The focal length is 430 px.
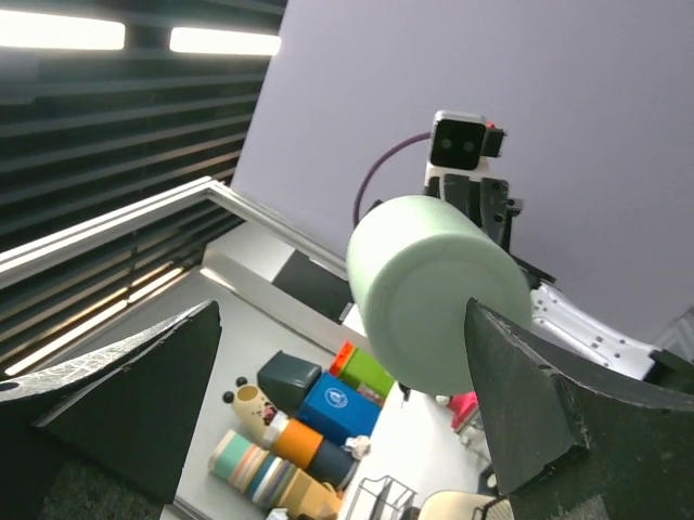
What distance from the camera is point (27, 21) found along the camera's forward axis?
1498 mm

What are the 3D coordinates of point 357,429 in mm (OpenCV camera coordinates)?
(15, 1110, 2744)

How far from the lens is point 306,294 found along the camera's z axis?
106.8 centimetres

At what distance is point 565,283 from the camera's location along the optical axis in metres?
0.760

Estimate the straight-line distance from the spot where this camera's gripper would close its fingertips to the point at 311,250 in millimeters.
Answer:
753

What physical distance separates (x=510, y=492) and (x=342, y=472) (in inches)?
107.60

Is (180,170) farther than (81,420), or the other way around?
(180,170)

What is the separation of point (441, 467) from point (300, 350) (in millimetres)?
1401

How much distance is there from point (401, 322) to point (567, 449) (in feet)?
0.255

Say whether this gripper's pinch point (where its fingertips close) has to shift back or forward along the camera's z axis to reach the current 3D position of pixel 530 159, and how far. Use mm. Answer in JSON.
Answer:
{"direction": "forward", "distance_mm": 553}

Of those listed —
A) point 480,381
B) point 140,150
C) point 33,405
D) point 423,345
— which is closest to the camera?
point 33,405

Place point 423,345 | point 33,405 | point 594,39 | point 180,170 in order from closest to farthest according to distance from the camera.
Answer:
point 33,405, point 423,345, point 594,39, point 180,170

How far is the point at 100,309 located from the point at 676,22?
3.307 m

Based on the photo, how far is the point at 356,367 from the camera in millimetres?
3083

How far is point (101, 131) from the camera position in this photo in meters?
2.132

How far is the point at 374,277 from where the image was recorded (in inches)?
5.84

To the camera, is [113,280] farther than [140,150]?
Yes

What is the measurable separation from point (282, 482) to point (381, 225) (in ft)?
8.250

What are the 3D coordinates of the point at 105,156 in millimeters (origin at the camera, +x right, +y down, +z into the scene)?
(-1325, -539, 2244)

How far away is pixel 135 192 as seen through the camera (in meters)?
2.555

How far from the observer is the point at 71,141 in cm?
201.4

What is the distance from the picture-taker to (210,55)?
2600 mm

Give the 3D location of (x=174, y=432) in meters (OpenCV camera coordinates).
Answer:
(-0.048, 0.047, 0.112)

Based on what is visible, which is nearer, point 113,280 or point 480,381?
point 480,381

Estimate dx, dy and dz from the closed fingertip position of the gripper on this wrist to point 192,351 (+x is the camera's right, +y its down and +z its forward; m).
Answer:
(-0.042, 0.009, -0.025)

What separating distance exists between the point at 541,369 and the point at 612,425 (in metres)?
0.024

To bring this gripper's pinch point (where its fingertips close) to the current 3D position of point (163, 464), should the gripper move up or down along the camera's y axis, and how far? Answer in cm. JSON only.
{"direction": "down", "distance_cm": 3.4}
